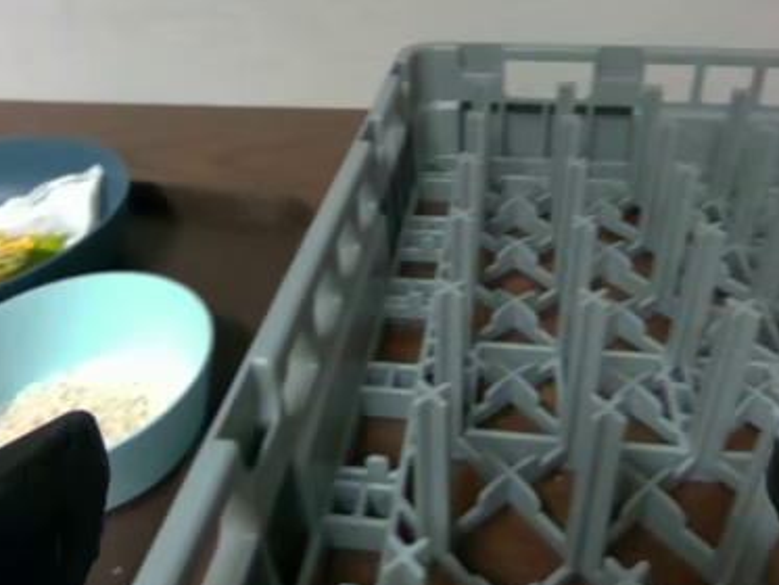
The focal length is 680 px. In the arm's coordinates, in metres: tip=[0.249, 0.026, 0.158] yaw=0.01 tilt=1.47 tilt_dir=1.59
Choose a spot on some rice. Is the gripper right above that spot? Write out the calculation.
Rice: pixel (115, 400)
Spot straight below the gripper: below the image
Offset right in the image ≈ -0.152 m
Offset up in the image ≈ 0.163 m
Image right, in the arm's axes = (cos(yaw), sin(yaw)) = (cos(0.01), sin(0.01)) = (1.000, 0.010)
Image up, in the arm's axes = (-sin(yaw), cos(yaw)) = (-0.010, 1.000)
Move = offset right × image right + offset up × image up = -0.152 × (1.000, 0.010) + 0.163 × (-0.010, 1.000) = (-0.154, 0.161) m
New position = tip + move = (0.249, 0.026) + (-0.154, 0.161) = (0.095, 0.187) m
Length of the move = √((-0.154)² + 0.161²) = 0.223 m
Lined up (within 0.02 m)? 0.223 ≥ 0.02, so no
